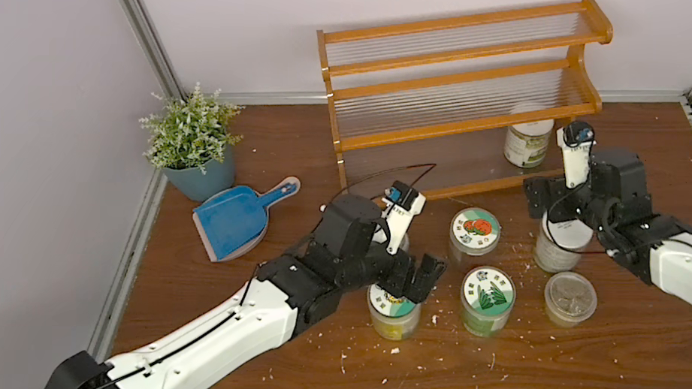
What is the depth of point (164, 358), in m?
0.47
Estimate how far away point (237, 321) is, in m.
0.53
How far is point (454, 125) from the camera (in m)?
0.98
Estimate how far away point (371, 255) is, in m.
0.71
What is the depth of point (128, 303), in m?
0.95
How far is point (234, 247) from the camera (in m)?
0.98
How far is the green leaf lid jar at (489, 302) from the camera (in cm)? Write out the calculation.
Endpoints: (489, 266), (489, 337)
Actual span: about 11.2 cm
Apparent span = 337 - 266 = 71 px
Focal length: about 540 px
Depth = focal length * actual span / apparent span = 540 * 11.2 / 71 = 85.2 cm
